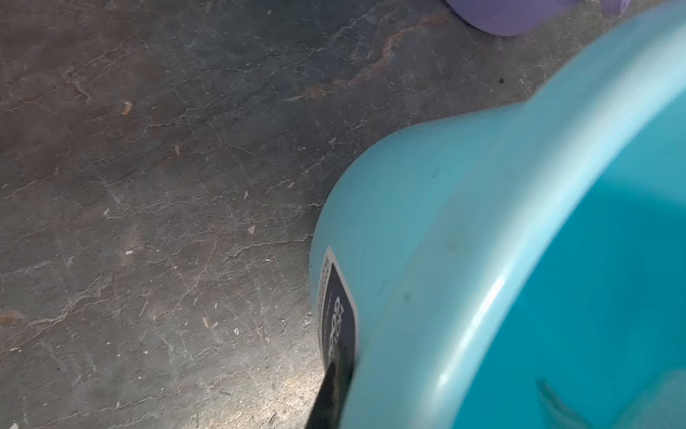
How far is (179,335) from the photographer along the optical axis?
0.247 metres

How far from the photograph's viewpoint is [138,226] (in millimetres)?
242

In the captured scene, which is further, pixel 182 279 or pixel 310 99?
pixel 310 99

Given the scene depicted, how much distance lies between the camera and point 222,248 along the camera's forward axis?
0.255 meters

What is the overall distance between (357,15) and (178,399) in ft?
1.002

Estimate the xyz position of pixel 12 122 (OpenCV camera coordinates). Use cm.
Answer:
(-20.2, -5.4, 22.4)

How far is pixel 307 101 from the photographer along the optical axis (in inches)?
10.73

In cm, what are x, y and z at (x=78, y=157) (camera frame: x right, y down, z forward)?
(-17.0, -3.5, 23.3)

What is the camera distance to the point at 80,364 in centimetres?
23.3

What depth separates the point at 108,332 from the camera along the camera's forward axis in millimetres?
237

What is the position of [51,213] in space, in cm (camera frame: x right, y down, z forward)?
(-18.2, -0.1, 22.9)

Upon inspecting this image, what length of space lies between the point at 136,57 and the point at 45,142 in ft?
0.246

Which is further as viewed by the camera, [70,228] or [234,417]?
[234,417]

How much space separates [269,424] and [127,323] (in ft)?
0.387

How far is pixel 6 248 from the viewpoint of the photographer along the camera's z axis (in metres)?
0.224

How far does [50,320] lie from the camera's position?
0.751ft

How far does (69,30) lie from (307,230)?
0.200 meters

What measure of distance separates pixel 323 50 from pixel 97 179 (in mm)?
183

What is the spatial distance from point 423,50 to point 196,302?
270 mm

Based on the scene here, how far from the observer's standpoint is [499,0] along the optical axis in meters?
0.270
